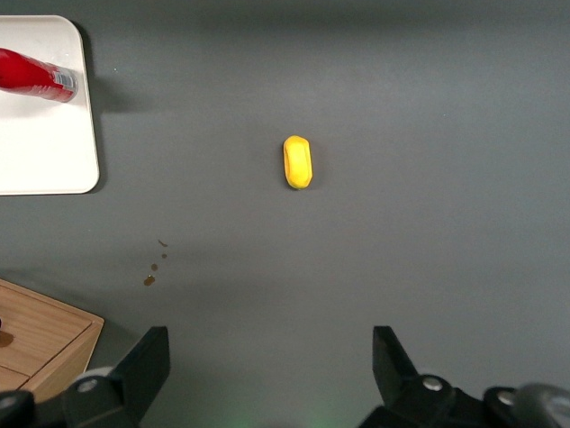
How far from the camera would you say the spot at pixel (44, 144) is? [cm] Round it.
55cm
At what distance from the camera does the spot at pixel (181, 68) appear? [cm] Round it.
54cm
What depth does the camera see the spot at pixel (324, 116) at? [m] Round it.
0.56m
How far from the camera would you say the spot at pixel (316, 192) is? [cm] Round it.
58cm
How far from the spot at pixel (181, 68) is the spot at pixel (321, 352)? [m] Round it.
0.54m
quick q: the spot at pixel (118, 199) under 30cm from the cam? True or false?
false
